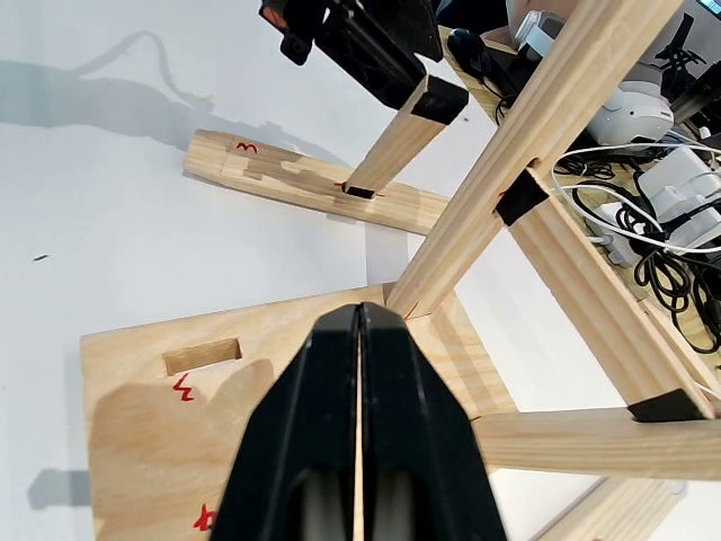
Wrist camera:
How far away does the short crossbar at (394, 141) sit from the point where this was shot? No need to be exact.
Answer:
22 centimeters
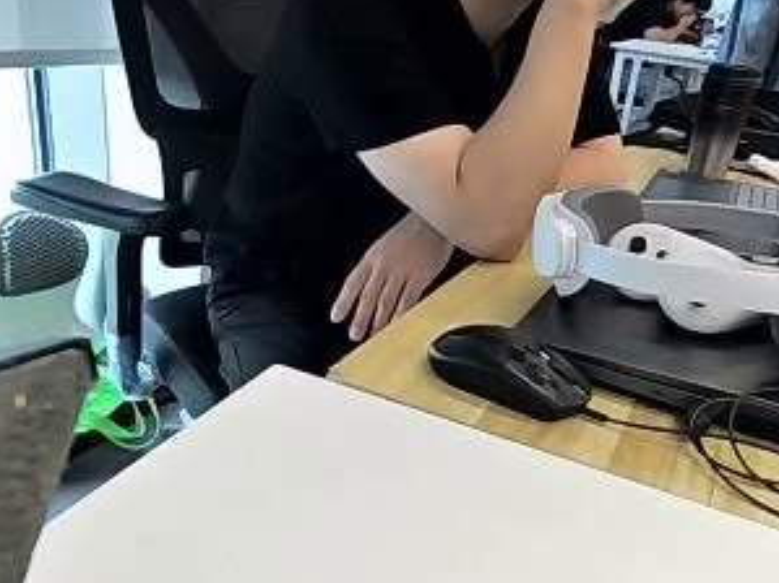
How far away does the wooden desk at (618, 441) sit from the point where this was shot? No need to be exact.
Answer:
46 centimeters
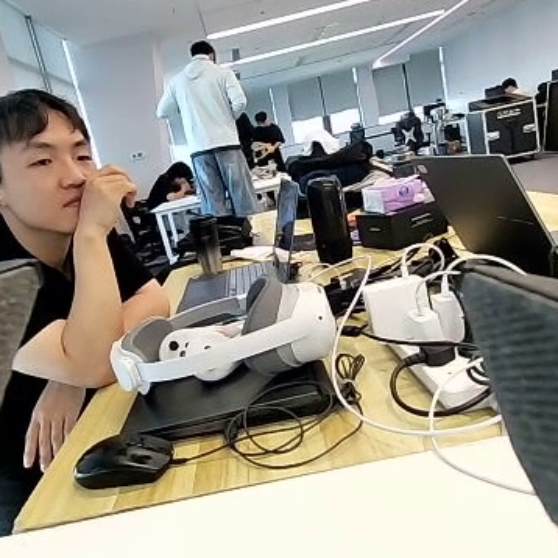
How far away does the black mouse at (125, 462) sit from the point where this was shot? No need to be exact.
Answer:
49 centimeters
